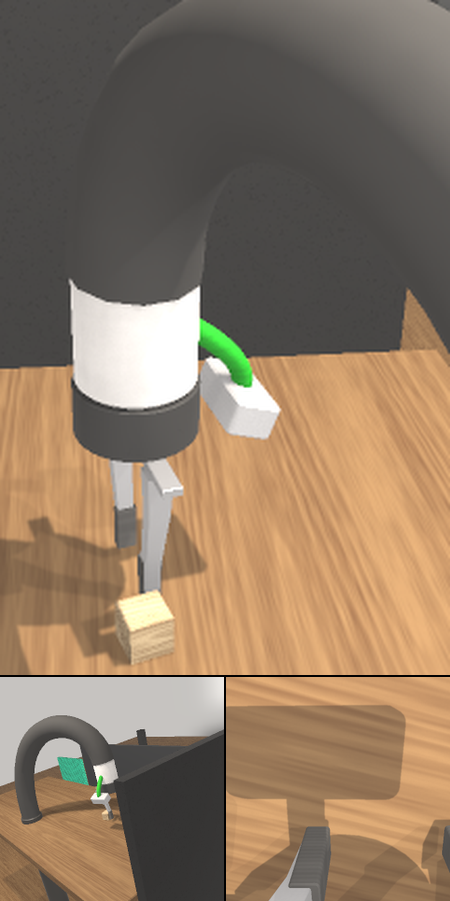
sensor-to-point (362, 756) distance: 0.116 m
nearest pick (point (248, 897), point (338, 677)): Point (338, 677)
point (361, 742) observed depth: 0.114 m
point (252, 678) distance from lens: 0.110 m
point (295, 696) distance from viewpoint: 0.110 m
